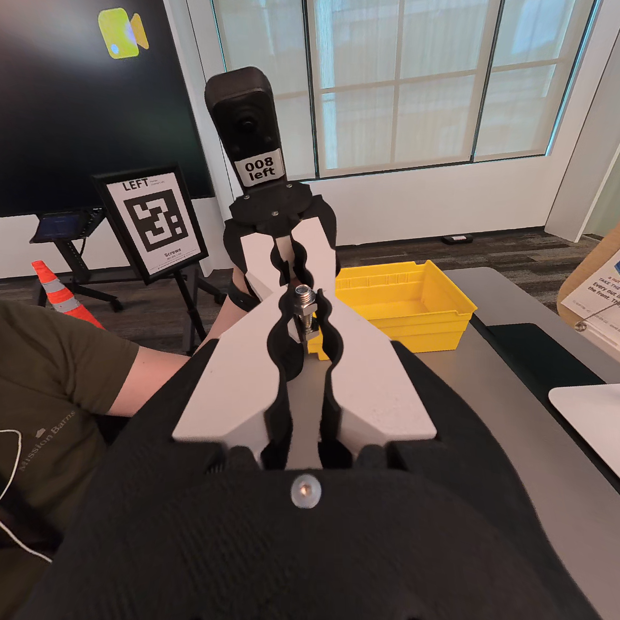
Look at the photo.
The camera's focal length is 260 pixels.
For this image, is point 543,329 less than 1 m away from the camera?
Yes.
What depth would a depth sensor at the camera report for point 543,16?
Approx. 2.08 m.
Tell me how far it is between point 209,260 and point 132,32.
Approx. 1.90 m.
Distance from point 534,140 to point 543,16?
Approx. 0.88 m.
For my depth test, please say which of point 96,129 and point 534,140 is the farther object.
Point 534,140.
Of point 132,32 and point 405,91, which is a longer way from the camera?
Point 405,91.
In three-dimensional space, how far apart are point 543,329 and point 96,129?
Approx. 1.82 m.
